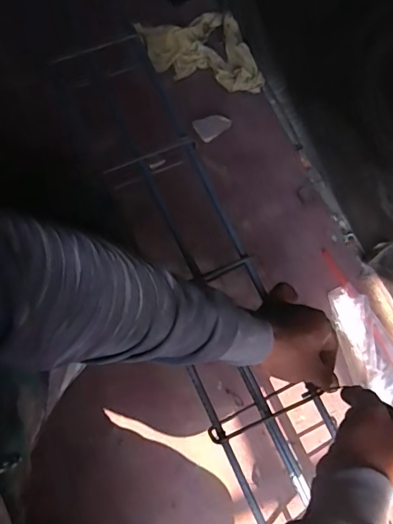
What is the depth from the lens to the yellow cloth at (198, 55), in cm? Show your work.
Edges: (134, 24), (260, 90)
Real span across the line of sight ~ 26.4 cm
Span in the image = sqrt((260 - 134)**2 + (90 - 24)**2) = 142 px
Focal length ~ 450 px
Depth = focal length * real span / span in the image = 450 * 26.4 / 142 = 83.7 cm
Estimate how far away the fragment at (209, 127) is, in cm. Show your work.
Edges: (199, 137), (229, 118)
Real span across the line of sight ~ 6.4 cm
Span in the image = sqrt((229 - 199)**2 + (137 - 118)**2) = 36 px
Depth = focal length * real span / span in the image = 450 * 6.4 / 36 = 80.0 cm
